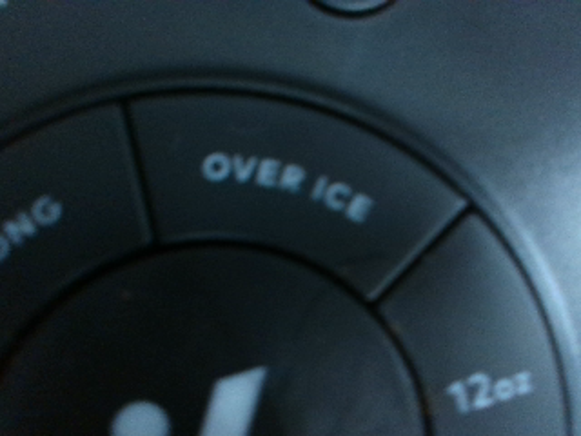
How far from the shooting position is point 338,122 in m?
0.05

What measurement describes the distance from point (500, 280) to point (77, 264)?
0.04m

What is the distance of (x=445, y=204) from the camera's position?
5.2 cm

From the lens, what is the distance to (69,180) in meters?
0.05

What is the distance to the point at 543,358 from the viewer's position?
5.2cm

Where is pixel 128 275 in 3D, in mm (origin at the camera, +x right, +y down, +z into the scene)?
(-15, 5, 48)

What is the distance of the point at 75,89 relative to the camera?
0.162 ft

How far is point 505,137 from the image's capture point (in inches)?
2.11

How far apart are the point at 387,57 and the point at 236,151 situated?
1.7 cm

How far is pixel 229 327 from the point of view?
49mm

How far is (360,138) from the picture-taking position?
51 millimetres

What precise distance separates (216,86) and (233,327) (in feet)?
0.07

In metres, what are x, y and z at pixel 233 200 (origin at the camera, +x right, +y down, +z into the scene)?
(-0.006, -0.001, 0.049)

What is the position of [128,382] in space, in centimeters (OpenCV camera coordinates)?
(-1.5, 1.4, 4.8)

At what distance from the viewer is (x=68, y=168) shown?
48 mm

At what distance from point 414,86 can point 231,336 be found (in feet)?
0.10
